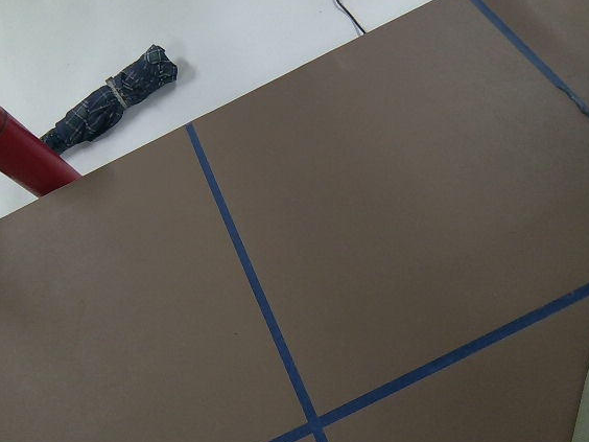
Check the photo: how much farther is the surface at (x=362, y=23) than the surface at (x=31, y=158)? 6.6 inches
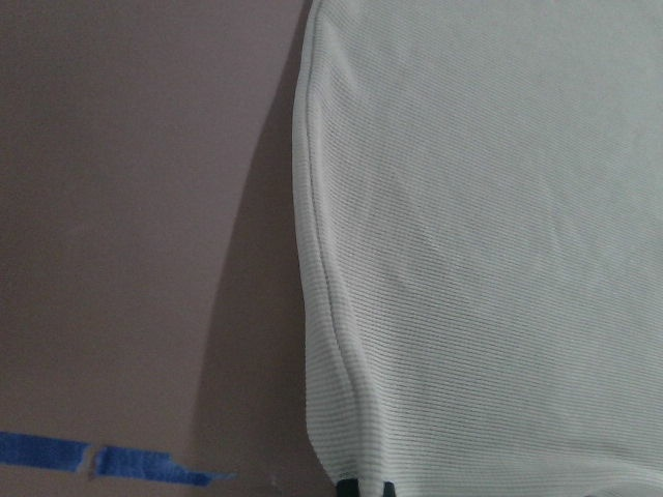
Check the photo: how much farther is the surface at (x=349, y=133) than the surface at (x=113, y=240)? 1.8 inches
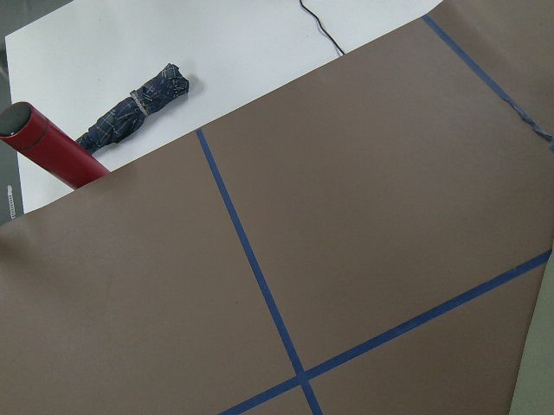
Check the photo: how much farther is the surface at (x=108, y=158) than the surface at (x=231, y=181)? 7.9 inches
